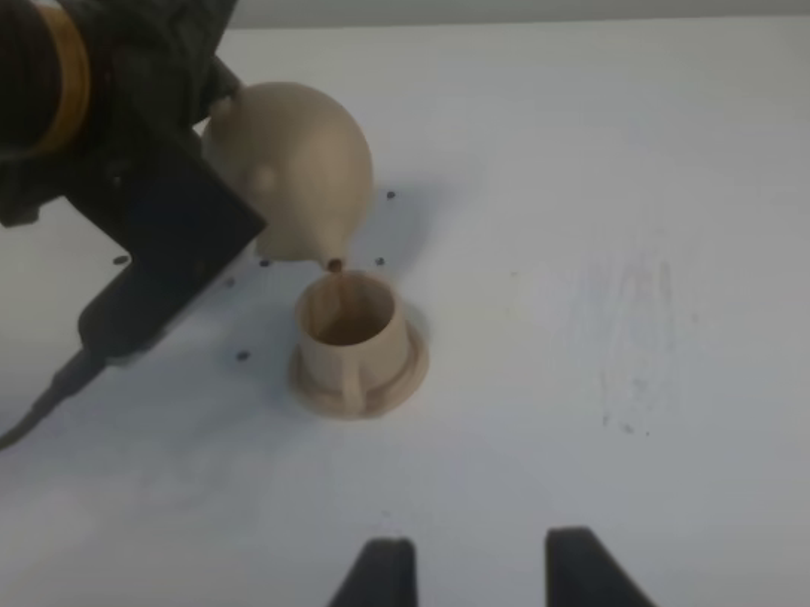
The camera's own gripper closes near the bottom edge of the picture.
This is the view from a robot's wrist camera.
fingertip distance (the brown teapot at (311, 164)) ... 26.0 cm
